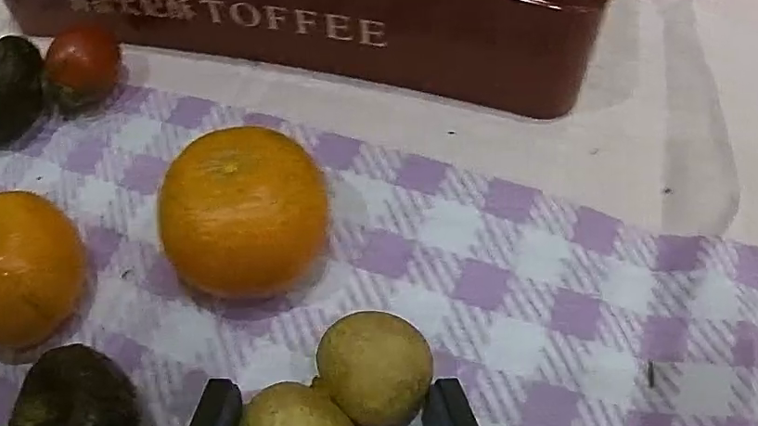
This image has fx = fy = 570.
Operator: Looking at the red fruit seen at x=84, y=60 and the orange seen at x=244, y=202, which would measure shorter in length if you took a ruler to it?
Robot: the red fruit
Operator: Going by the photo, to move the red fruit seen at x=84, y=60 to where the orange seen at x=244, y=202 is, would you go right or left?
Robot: right
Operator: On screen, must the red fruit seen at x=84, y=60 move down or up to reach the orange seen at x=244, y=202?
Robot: down
